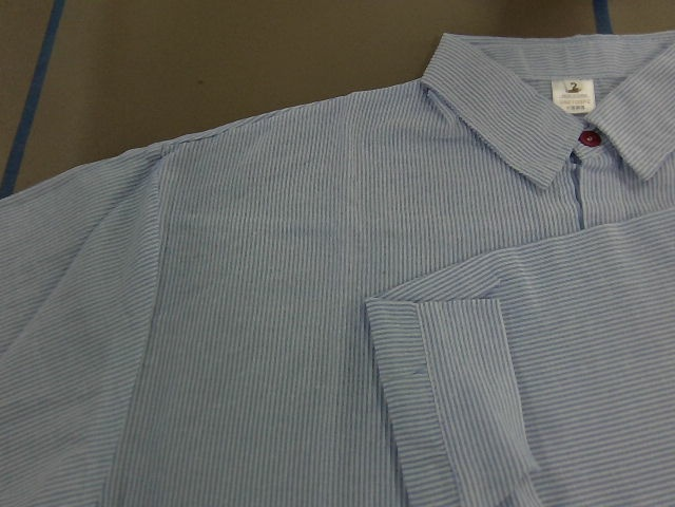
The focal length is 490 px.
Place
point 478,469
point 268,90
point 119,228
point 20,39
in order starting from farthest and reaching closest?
point 20,39, point 268,90, point 119,228, point 478,469

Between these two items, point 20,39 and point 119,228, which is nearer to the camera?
point 119,228

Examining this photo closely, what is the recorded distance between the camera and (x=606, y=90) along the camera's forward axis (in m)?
0.31

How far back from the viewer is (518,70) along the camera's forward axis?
1.044 feet

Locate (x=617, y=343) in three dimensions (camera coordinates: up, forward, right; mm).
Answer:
(-47, 251, 144)

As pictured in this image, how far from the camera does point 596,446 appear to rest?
234 millimetres

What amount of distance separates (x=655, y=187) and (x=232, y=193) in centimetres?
25.2

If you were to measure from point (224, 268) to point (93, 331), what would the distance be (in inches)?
3.12

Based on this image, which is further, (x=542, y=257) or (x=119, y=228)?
(x=119, y=228)

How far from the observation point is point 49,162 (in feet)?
1.06

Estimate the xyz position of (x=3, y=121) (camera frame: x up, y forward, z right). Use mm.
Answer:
(90, 336, -232)

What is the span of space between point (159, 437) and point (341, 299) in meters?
0.12

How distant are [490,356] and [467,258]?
56 mm

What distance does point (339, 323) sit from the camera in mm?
266

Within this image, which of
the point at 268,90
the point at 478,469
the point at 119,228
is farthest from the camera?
the point at 268,90

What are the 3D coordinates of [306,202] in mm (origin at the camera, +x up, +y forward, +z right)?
(30, 295, -20)

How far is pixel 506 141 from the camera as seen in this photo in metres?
0.30

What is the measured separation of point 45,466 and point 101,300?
88 mm

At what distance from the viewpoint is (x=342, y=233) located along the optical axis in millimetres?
283

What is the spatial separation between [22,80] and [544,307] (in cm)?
38.1

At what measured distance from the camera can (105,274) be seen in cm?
28.5

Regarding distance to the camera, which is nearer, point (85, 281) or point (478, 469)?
point (478, 469)

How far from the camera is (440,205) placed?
0.29 metres
